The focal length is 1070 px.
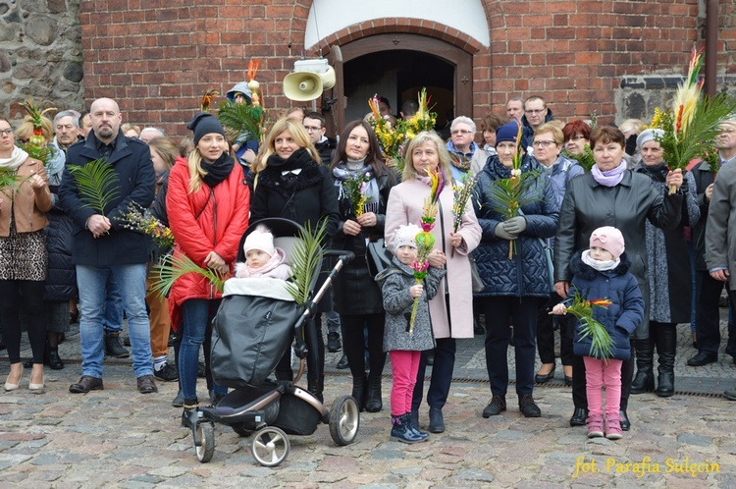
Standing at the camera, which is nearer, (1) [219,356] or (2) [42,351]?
(1) [219,356]

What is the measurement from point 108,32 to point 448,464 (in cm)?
847

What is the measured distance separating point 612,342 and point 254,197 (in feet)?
8.36

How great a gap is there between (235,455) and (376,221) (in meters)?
1.97

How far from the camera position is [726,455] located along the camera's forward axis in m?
6.27

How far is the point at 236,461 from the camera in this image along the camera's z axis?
6.30m

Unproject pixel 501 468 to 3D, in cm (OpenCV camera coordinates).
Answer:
(76, 128, 607)

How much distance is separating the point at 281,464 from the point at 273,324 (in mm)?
812

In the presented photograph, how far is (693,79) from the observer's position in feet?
22.6

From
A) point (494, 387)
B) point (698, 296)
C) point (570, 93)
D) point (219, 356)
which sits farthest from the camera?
point (570, 93)

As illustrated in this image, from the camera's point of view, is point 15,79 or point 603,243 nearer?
point 603,243

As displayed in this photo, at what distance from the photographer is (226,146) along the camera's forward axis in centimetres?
730

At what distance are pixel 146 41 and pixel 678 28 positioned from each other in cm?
633

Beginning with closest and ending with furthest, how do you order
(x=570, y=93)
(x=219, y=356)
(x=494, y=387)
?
(x=219, y=356)
(x=494, y=387)
(x=570, y=93)

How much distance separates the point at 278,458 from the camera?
6172mm

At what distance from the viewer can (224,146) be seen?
726 cm

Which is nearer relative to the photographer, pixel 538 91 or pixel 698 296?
pixel 698 296

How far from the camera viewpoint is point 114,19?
12.8 metres

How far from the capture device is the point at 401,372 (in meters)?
6.73

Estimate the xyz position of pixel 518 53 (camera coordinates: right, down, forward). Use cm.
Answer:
(174, -221, 1236)

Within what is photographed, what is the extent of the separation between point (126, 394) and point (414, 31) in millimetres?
6272

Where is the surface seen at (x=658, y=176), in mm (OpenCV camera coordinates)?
(2211, -518, 8109)

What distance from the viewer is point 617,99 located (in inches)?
492
